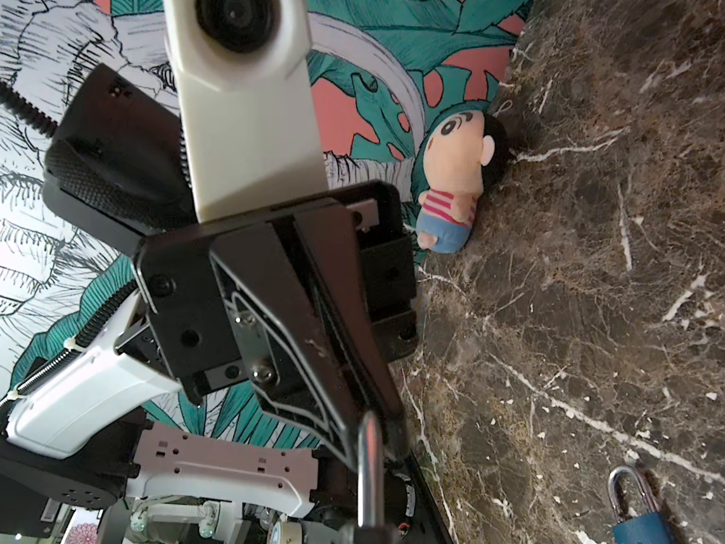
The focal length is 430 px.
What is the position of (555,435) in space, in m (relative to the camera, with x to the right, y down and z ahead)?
(0.176, 0.140, 0.373)

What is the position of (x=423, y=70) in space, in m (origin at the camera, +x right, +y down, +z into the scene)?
(0.094, -0.284, 0.695)

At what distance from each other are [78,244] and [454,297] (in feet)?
1.85

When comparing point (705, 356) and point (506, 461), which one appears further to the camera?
point (506, 461)

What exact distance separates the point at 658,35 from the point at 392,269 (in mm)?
410

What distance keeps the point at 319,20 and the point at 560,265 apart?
464 mm

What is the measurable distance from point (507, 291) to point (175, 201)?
0.40m

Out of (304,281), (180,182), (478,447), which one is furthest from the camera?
(478,447)

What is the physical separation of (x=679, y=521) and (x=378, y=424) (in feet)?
0.97

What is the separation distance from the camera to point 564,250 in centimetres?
43.8

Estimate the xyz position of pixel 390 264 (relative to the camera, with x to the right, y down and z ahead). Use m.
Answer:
(0.011, -0.002, 0.174)

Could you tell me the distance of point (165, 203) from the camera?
0.21 metres

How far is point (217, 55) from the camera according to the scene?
0.12 metres

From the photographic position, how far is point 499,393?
0.46m

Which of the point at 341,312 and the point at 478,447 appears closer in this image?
the point at 341,312

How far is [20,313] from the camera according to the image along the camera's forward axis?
2.171 ft

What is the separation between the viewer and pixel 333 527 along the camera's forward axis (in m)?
0.47

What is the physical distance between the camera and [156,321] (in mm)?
148

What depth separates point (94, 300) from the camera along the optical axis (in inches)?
26.83

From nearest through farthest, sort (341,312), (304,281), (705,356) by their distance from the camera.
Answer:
(341,312), (304,281), (705,356)

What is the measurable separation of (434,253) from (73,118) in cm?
56.0

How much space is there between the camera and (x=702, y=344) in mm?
291

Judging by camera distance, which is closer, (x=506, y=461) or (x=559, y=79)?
(x=506, y=461)
